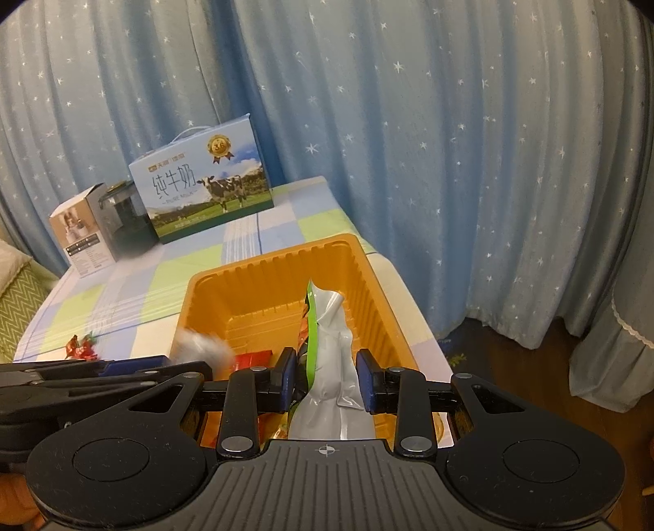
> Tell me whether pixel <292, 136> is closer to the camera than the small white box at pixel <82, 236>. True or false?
false
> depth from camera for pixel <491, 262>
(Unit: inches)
~39 in
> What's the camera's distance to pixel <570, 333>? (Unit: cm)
~103 cm
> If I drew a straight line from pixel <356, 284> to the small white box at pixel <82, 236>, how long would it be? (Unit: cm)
~65 cm
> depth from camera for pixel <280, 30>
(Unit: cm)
~54 cm
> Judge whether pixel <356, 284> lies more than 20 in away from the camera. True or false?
false
